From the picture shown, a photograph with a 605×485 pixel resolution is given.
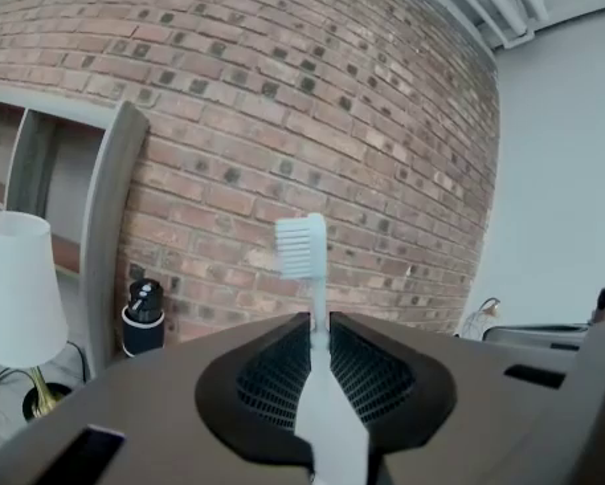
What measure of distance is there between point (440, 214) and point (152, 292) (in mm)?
886

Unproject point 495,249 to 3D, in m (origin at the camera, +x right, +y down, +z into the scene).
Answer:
(0.943, 0.061, 0.739)

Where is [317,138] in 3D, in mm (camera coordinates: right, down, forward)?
(34, -264, 467)

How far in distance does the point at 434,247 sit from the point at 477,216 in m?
0.342

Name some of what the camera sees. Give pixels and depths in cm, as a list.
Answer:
- toothbrush (301, 248): 9.0 cm

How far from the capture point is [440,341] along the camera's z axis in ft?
0.199

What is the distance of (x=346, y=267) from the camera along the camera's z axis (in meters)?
0.567

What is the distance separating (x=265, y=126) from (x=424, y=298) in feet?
2.662

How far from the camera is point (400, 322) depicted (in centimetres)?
69.0

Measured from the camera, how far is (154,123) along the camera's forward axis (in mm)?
357

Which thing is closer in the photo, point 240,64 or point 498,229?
point 240,64

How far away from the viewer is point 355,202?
0.535 meters

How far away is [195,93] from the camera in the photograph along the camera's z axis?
0.366 metres

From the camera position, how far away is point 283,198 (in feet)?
1.567

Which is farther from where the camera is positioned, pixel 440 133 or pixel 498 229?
pixel 498 229

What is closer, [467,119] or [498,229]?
[467,119]

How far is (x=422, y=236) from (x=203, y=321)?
0.731m

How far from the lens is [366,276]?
0.595 metres
